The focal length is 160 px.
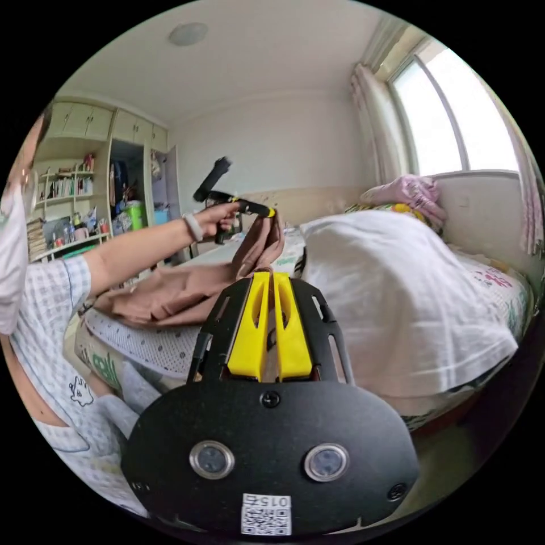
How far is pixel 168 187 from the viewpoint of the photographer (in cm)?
237.0

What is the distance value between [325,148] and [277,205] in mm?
1281

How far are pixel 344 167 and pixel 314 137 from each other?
703 mm

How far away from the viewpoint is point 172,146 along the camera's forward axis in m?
2.106

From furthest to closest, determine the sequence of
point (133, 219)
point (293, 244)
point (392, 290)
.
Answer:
point (133, 219) → point (293, 244) → point (392, 290)

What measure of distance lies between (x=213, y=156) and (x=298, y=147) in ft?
4.669

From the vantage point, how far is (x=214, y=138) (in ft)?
6.854

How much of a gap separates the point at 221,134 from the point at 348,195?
2.408 m

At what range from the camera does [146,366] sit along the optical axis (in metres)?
0.203

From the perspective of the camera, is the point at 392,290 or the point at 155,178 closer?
the point at 392,290

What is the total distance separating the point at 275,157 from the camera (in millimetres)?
2172

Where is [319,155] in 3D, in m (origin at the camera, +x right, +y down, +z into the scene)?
(0.751, -1.916, 2.090)

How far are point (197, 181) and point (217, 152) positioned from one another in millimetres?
597

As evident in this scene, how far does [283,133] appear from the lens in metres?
2.015

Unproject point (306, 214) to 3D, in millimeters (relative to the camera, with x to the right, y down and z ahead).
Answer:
(522, -954, 2381)

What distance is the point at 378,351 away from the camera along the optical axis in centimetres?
11.0

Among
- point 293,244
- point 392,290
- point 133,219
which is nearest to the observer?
point 392,290

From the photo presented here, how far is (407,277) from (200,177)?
3.110m

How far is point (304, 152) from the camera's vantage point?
2.100 meters

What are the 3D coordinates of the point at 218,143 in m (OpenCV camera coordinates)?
(-0.939, -2.278, 2.119)

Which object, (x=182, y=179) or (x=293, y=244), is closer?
(x=293, y=244)

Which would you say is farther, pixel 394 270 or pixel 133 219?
pixel 133 219

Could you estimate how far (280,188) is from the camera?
2322mm
